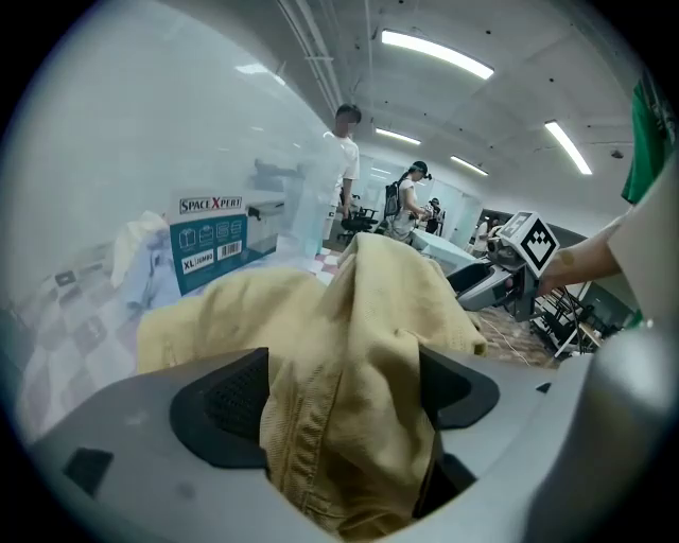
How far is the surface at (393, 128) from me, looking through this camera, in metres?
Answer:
3.701m.
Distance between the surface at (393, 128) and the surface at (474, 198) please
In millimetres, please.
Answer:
Approximately 3581mm.
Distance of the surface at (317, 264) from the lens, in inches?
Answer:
About 18.4in from the camera.
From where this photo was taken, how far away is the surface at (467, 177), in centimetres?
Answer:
405.5cm, roughly.
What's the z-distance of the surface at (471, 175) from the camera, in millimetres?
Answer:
Somewhere near 3982mm.
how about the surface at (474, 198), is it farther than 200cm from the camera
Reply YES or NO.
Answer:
YES
